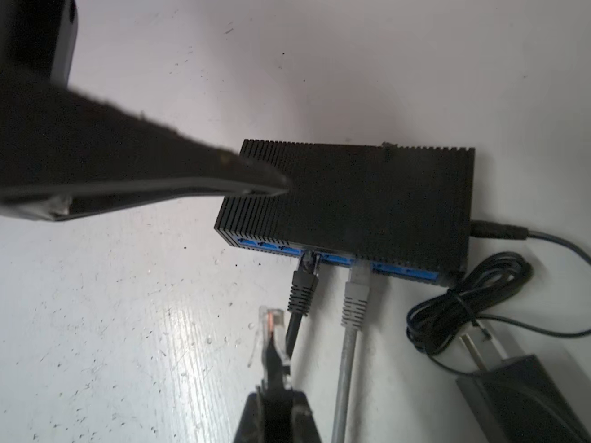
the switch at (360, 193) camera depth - 174 mm
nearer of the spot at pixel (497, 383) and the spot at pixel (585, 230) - the spot at pixel (497, 383)
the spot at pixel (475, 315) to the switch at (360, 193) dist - 80 mm
